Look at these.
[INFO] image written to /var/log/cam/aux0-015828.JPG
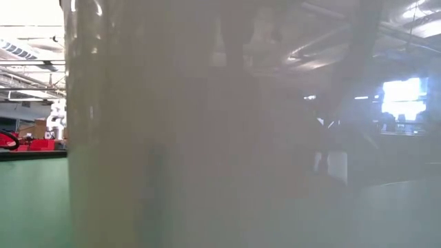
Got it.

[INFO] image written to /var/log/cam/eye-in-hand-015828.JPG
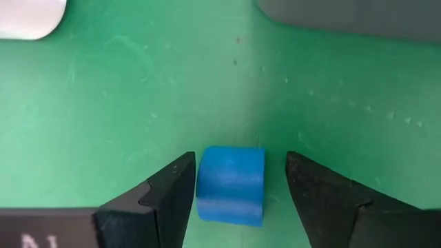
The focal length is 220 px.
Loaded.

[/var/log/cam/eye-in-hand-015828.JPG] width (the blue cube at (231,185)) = 2.9 cm
